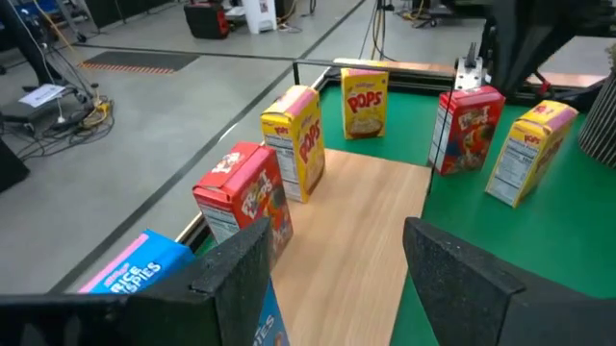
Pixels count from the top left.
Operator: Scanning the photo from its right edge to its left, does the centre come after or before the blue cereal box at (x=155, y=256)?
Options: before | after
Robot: before
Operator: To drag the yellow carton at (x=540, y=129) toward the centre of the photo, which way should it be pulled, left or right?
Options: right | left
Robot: left
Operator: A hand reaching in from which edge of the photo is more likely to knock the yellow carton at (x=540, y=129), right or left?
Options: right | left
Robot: right
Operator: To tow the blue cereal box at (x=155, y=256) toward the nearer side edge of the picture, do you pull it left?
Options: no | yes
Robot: yes
